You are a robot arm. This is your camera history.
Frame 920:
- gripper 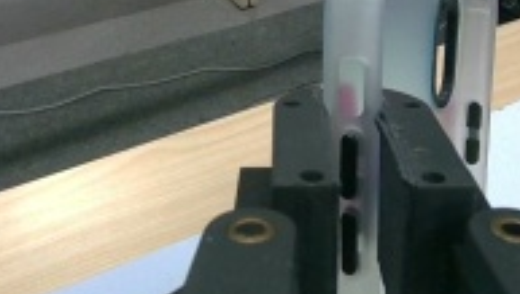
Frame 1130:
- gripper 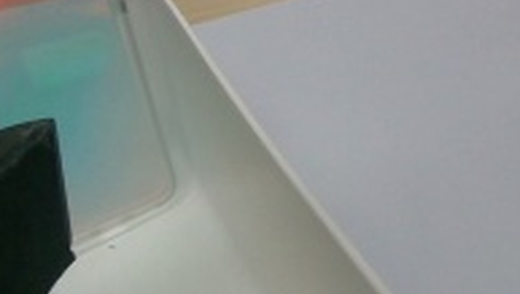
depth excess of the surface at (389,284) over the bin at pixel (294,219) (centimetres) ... 7.3
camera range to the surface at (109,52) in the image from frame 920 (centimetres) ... 160.8
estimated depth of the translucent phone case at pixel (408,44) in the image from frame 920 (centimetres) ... 12.7
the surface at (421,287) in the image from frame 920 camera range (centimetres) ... 8.1
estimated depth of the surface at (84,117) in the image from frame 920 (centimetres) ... 141.0
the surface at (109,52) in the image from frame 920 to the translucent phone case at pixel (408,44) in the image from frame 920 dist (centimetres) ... 156.3
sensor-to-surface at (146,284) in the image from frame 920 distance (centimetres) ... 27.8
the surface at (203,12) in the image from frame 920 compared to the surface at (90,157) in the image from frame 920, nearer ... surface at (90,157) in the image from frame 920
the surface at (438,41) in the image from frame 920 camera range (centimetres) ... 13.6
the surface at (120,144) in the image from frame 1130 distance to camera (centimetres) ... 29.3
